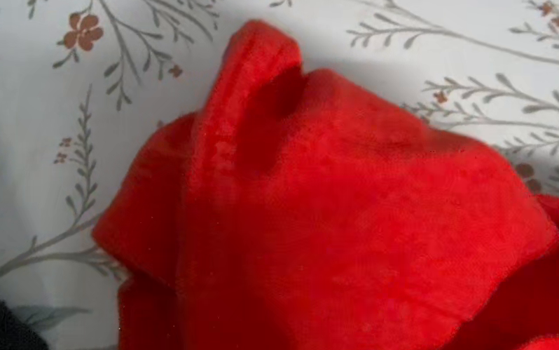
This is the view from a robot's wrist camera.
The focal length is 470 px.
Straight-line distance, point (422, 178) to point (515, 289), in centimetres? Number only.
4.6
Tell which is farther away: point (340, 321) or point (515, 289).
point (515, 289)
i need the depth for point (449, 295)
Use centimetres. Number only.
12.5
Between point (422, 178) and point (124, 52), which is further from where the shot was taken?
point (124, 52)
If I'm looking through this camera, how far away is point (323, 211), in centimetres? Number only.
10.5
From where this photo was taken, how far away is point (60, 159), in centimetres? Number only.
13.6
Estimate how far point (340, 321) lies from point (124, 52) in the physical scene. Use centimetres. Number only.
9.9
